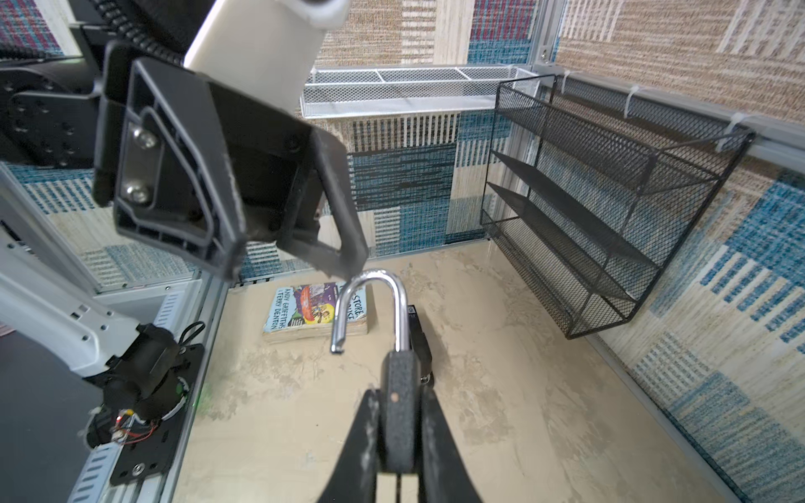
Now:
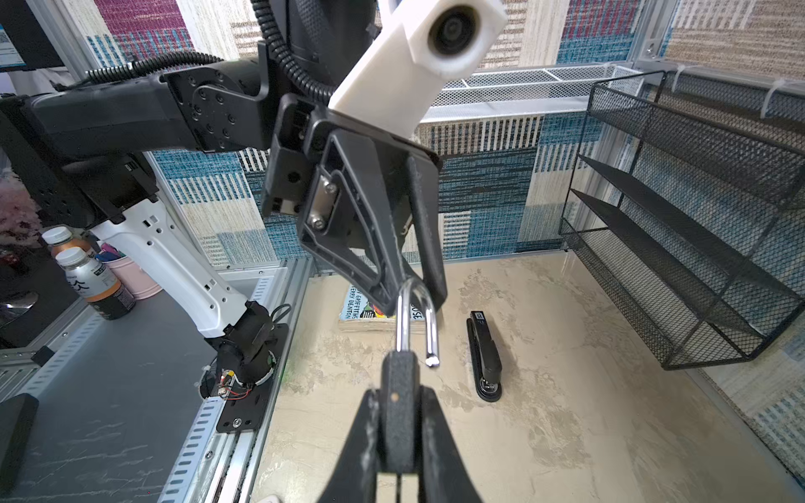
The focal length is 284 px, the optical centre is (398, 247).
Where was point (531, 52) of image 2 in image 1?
[443, 51]
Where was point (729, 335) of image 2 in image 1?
[613, 302]
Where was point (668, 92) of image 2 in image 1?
[559, 93]
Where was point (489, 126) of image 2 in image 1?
[410, 122]
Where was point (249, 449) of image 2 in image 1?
[156, 497]
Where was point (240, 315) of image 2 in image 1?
[130, 343]
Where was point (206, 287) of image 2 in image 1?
[74, 315]
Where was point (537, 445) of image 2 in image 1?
[467, 427]
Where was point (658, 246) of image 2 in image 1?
[559, 230]
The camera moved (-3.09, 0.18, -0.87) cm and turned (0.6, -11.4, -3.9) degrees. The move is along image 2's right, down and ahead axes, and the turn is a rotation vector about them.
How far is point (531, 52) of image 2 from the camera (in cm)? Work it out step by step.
In image 1: (443, 51)
Lens distortion: small, but non-square pixels can throw off triangulation
Depth ≈ 54.4 cm
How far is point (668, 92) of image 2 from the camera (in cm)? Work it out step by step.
In image 1: (559, 93)
Lens distortion: small, but non-square pixels can throw off triangulation
Depth ≈ 47.6 cm
